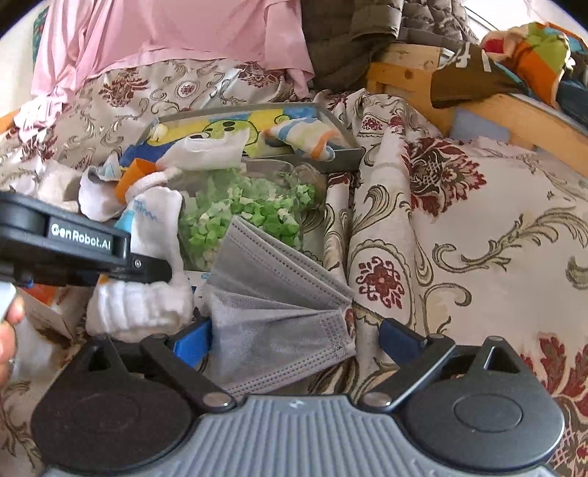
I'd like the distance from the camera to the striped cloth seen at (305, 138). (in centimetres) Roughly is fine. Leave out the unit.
31

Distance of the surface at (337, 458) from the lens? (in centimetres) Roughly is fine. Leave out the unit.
4

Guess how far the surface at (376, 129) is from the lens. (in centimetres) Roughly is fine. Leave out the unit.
38

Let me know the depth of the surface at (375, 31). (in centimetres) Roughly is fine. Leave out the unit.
45

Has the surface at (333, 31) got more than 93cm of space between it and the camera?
No.

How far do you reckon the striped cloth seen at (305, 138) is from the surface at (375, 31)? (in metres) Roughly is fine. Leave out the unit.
0.42

